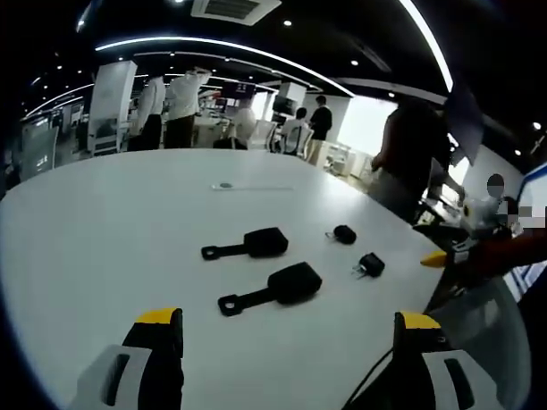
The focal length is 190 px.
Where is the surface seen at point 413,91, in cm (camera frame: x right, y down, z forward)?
(318.7, -281.7, 295.7)

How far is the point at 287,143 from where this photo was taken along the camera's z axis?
307.7 centimetres

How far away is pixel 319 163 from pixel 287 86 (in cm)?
336.8

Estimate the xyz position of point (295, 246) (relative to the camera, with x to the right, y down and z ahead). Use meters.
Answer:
(0.045, 0.085, 0.386)

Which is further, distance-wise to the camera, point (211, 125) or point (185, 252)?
point (211, 125)

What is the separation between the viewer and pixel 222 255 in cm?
31.5

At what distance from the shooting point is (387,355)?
0.575 feet

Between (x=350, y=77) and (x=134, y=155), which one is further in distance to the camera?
(x=350, y=77)

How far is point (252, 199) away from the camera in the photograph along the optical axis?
536mm

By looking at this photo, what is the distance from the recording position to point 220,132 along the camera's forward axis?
2811 millimetres

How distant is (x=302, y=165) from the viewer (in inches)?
42.48

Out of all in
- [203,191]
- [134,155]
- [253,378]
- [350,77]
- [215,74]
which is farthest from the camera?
[215,74]

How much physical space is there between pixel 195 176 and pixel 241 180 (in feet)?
0.536

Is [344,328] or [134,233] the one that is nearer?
[344,328]

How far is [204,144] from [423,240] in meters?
2.975

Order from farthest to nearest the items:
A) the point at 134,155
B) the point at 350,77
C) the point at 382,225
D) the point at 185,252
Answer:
the point at 350,77 > the point at 134,155 > the point at 382,225 > the point at 185,252

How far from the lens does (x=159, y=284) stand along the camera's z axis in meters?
0.225

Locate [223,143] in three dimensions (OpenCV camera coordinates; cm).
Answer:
(-69.1, -86.0, 247.5)

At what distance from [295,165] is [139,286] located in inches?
37.26

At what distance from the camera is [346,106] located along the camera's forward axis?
16.207ft

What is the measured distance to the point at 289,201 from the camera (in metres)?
0.583

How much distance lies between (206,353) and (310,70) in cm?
575.9

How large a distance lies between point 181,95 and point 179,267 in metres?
2.534
